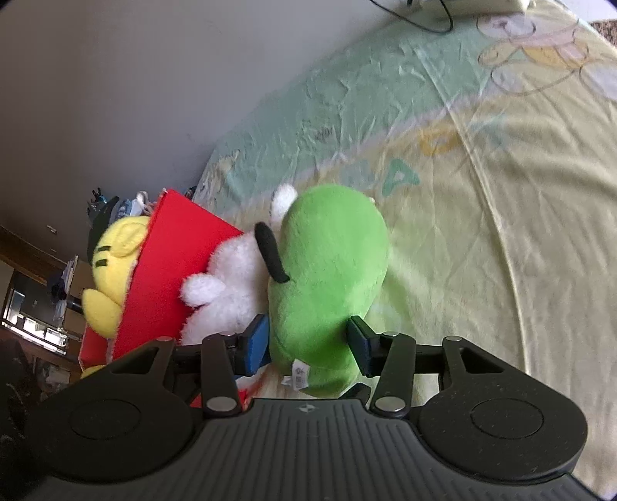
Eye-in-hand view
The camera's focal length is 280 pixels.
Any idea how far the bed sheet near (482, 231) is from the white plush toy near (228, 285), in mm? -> 174 millimeters
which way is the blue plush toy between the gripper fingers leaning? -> The plush toy between the fingers is green, not blue.
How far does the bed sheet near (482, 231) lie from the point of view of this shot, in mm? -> 157 millimeters
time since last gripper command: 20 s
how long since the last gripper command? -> 20 seconds
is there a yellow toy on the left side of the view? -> Yes, there's a yellow toy on the left.
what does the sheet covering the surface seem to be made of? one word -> Fabric
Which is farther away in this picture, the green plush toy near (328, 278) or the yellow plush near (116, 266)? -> The yellow plush
